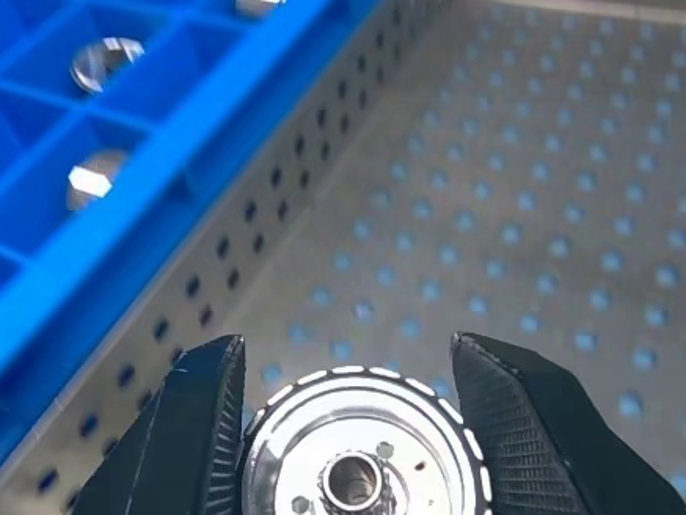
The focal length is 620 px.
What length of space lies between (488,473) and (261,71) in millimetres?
149

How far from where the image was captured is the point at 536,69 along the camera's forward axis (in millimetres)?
321

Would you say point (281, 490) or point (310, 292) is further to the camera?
point (310, 292)

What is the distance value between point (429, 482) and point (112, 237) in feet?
0.35

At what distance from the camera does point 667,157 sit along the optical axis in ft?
0.91

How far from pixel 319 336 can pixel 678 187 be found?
160mm

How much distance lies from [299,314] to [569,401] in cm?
16.4

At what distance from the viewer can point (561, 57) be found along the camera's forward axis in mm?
326

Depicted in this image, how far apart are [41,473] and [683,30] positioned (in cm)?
34.6

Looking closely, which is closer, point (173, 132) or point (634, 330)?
point (173, 132)

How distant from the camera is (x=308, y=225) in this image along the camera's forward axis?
0.26m

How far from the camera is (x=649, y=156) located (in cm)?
28.0

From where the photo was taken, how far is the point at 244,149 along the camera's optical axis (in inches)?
8.54

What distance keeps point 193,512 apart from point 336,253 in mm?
196

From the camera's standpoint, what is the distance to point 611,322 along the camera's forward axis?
0.756 ft

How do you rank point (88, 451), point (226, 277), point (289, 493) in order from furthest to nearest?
point (226, 277) > point (88, 451) > point (289, 493)

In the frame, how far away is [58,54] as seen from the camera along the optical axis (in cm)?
26.5

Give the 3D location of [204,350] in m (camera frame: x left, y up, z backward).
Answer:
(0.021, -0.014, -0.094)

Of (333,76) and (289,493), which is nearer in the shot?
(289,493)

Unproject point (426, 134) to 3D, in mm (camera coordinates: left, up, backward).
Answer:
(-37, 57, -296)

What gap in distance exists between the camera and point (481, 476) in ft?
0.28

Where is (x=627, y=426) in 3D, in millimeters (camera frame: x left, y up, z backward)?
(-91, -54, -207)

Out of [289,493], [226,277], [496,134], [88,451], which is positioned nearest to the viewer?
[289,493]
